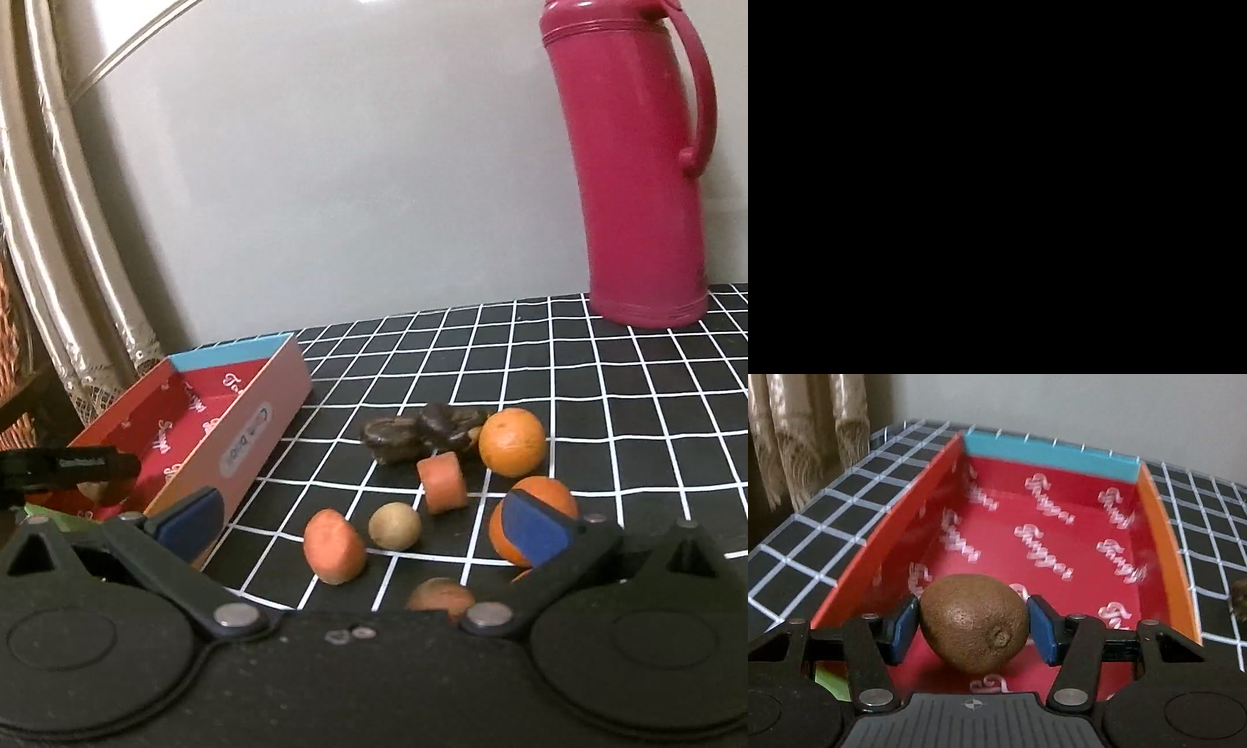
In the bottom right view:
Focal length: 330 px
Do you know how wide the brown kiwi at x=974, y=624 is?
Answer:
about 46 mm
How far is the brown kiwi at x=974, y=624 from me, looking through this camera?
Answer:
about 122 mm
